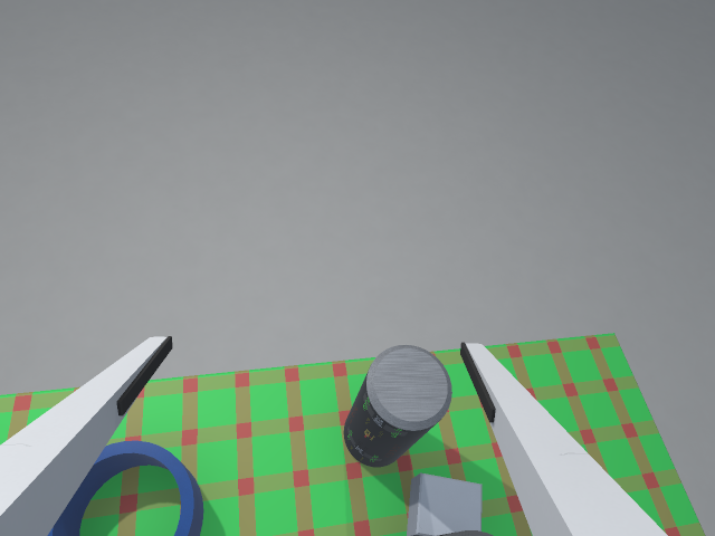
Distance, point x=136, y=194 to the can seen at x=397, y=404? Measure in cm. approx. 130.7cm
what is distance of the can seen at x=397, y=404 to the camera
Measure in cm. approx. 28.5cm
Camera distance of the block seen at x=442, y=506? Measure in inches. approx. 13.9in
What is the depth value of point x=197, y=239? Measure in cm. approx. 133.4cm
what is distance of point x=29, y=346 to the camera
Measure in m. approx. 1.126m
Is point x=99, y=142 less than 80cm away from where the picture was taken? no
